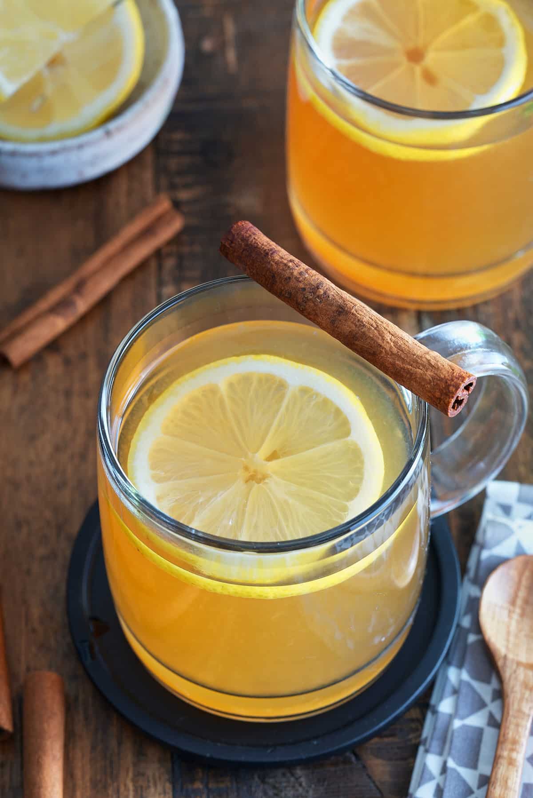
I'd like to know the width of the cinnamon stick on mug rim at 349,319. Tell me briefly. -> Approximately 1.0cm.
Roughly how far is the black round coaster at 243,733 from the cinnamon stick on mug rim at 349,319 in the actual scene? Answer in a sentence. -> That's roughly 11.5cm.
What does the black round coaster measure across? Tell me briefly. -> Close to 9.5cm.
